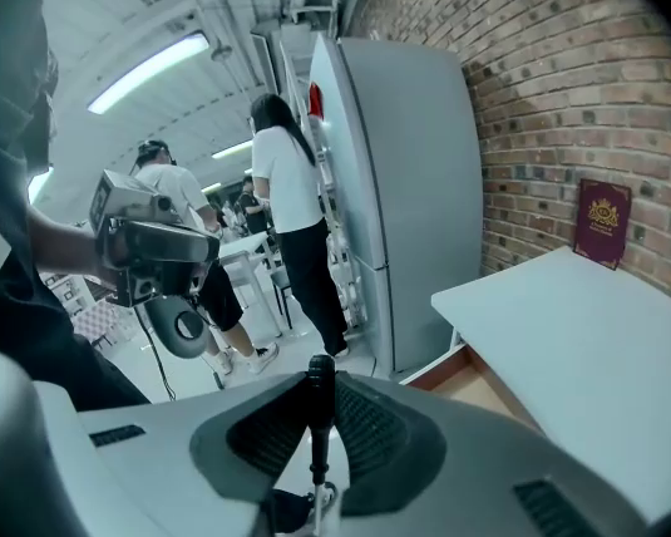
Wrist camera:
estimated depth of the spot at (241, 363):
122.9 centimetres.
depth reading for the spot at (442, 133):
55.3 centimetres.
the spot at (413, 239) to the screwdriver at (317, 413) straight line:
67.7 centimetres.
measured depth of the grey fridge at (400, 181):
59.2 centimetres.
